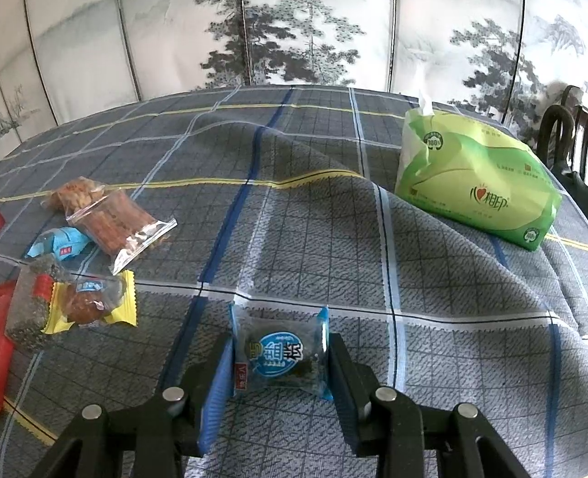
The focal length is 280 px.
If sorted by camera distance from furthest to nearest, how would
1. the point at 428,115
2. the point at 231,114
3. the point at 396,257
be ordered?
the point at 231,114 → the point at 428,115 → the point at 396,257

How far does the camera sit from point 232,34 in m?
0.742

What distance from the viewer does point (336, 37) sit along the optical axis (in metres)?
0.756

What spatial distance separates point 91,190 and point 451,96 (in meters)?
1.115

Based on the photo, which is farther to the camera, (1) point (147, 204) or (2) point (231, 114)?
(2) point (231, 114)

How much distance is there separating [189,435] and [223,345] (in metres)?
0.041

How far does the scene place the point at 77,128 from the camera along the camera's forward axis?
0.452m

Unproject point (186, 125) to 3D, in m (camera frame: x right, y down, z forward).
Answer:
(-0.142, -0.156, 0.338)

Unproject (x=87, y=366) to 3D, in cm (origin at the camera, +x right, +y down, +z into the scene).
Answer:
(-11.2, 6.7, 11.0)

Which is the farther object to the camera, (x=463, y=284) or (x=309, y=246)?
(x=309, y=246)

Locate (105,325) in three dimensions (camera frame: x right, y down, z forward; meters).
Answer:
(-0.108, 0.047, 0.130)

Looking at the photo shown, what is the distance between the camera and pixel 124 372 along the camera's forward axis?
4.35 inches

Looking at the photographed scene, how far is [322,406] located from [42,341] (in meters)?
0.168

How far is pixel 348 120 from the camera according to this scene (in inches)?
13.10

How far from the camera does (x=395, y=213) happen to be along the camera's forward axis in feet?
0.560

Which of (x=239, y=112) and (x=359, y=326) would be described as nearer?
(x=359, y=326)

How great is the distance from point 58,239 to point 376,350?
21.5 cm

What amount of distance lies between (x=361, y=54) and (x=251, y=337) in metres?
1.002

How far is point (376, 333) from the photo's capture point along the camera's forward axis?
12.9 cm

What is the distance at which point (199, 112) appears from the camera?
374 millimetres

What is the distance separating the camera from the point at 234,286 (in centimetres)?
14.9

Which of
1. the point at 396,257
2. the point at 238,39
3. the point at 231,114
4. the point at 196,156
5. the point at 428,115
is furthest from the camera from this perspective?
the point at 238,39

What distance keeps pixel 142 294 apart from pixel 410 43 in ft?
3.471
